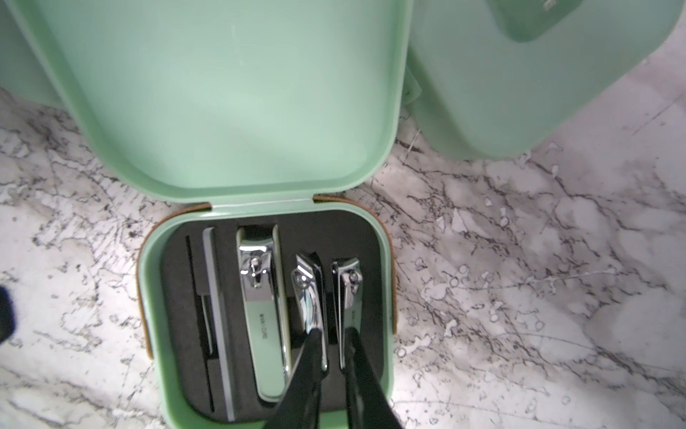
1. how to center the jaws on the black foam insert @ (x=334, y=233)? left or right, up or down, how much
0.1 cm left, then 2.9 cm up.
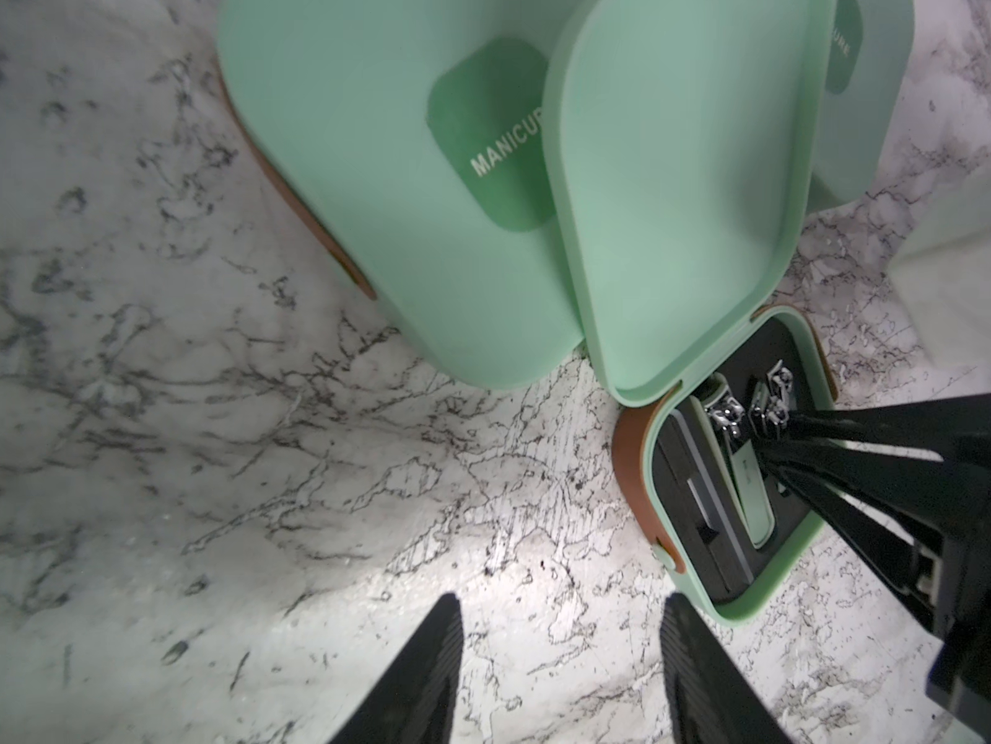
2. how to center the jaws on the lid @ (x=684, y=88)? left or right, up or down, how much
3.1 cm right, then 10.1 cm up.
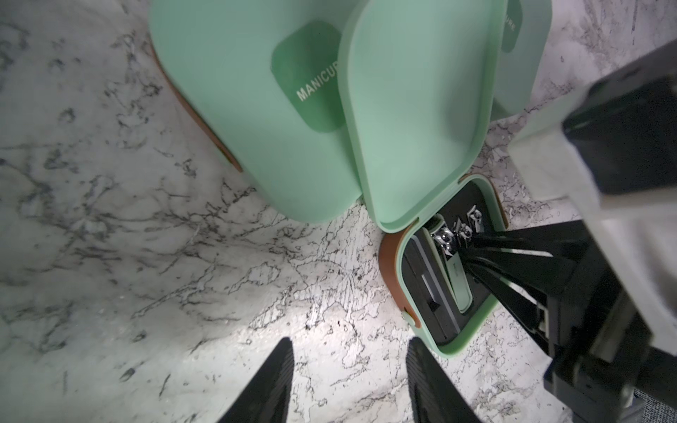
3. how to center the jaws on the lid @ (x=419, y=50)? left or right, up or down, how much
3.1 cm right, then 10.1 cm up.
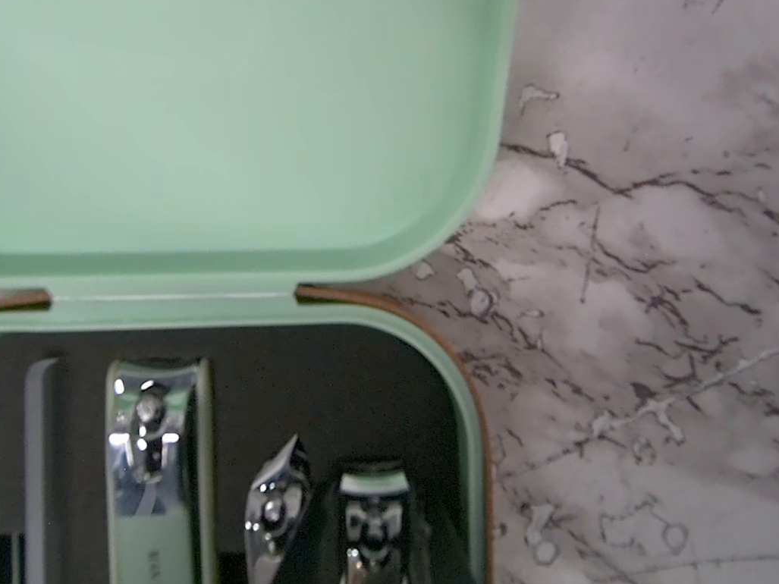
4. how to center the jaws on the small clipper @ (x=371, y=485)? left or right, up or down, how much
0.2 cm left, then 1.4 cm up.
